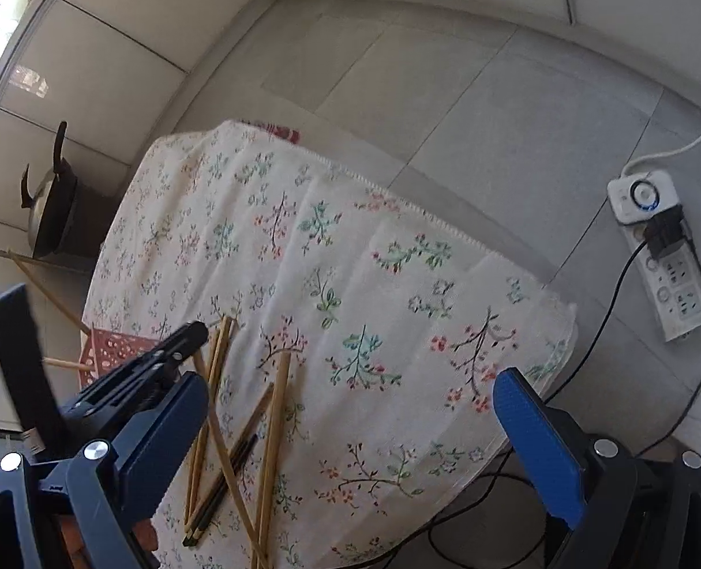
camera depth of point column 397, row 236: 238 mm
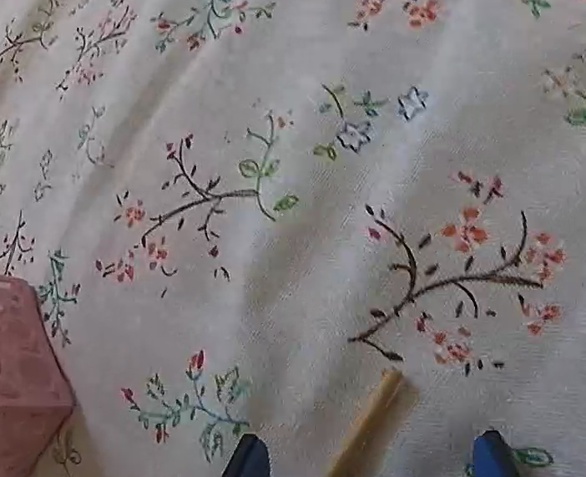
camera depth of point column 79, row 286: 187 mm
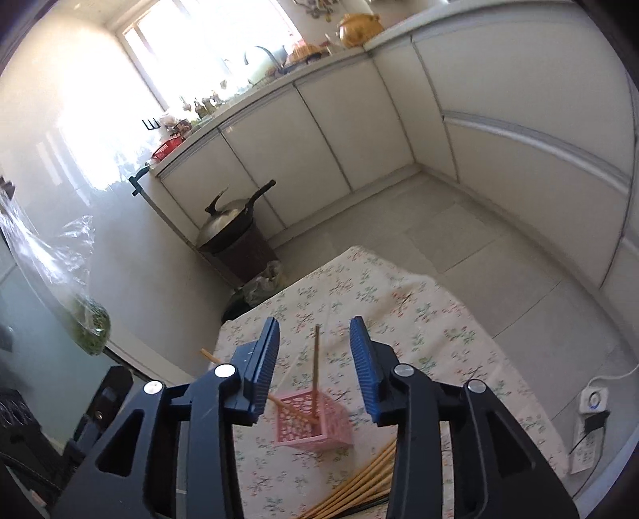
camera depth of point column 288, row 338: 510 mm
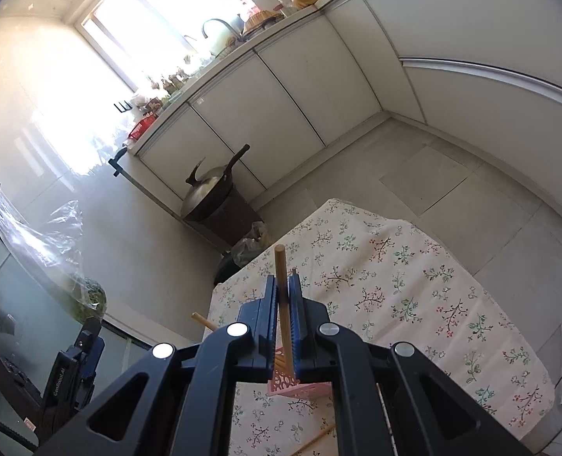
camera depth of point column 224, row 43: 1127 mm
